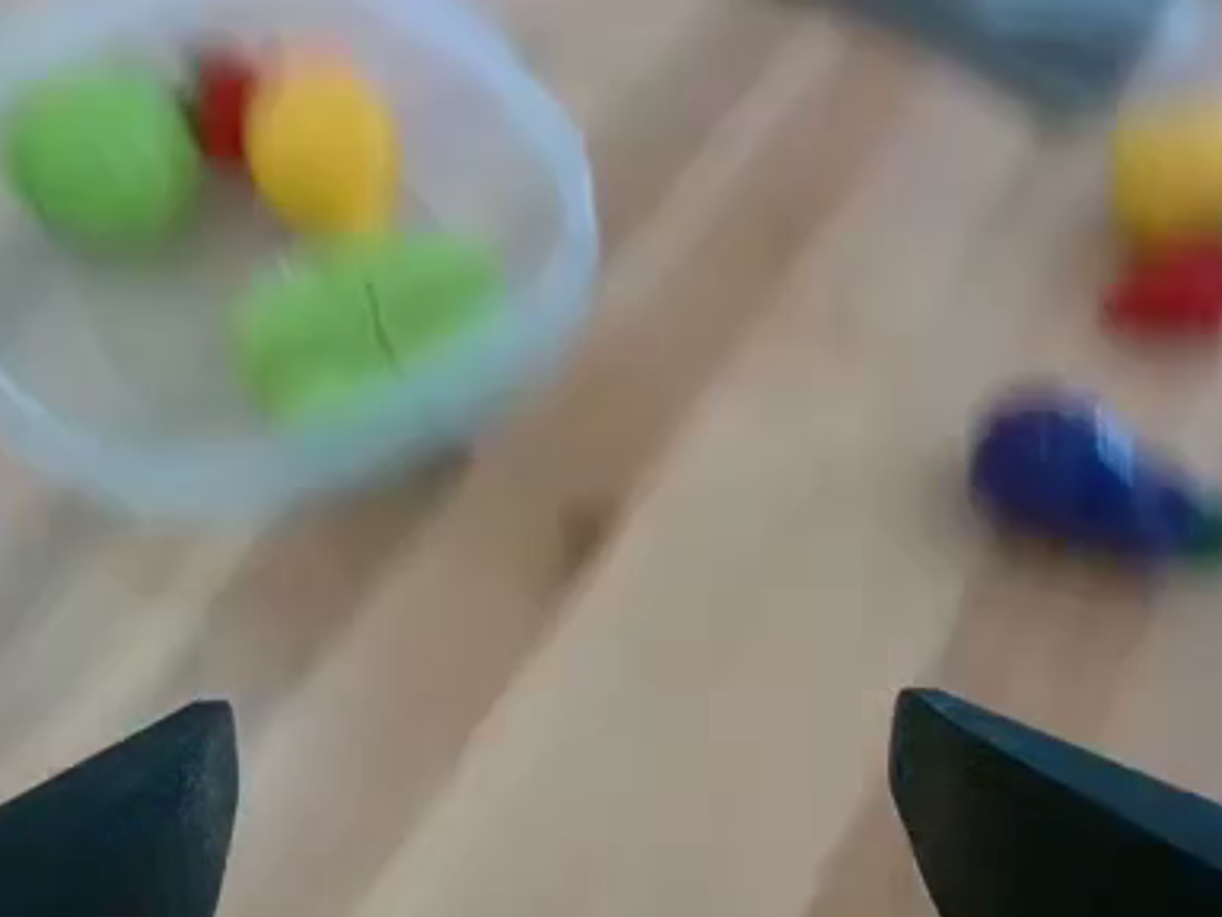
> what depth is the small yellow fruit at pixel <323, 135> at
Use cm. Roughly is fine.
26 centimetres
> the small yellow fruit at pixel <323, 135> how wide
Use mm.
38 millimetres
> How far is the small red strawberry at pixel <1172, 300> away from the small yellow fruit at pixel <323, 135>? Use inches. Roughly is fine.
10 inches
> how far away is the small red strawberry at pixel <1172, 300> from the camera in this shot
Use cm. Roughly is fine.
30 centimetres
